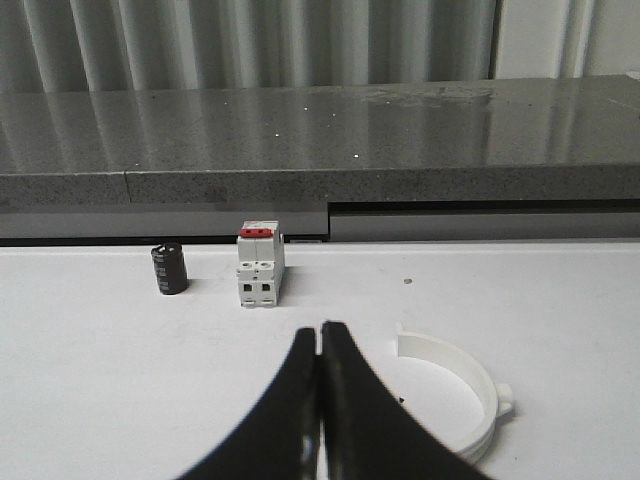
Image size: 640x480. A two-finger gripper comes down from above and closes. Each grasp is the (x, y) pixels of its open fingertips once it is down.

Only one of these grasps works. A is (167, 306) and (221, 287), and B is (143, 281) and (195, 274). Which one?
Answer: B

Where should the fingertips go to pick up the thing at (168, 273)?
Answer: [[145, 283], [197, 267]]

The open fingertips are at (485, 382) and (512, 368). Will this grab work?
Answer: No

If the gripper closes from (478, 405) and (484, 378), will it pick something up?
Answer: No

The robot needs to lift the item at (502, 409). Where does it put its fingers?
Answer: [[454, 387], [526, 400]]

